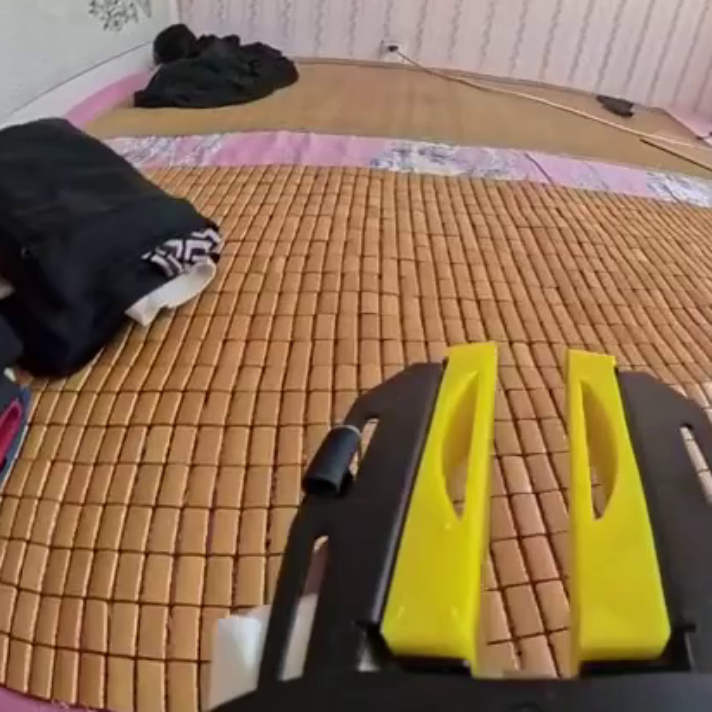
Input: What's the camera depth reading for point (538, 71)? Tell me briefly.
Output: Maybe 162.7 centimeters.
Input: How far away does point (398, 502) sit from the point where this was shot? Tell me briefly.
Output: Somewhere near 8.3 centimeters.
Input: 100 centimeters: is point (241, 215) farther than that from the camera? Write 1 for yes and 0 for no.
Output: 0
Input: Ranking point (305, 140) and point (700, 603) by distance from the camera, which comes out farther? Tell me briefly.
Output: Point (305, 140) is further.
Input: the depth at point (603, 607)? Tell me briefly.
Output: Depth: 5.8 centimeters.
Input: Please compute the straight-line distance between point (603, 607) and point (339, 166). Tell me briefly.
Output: I get 89.0 centimeters.
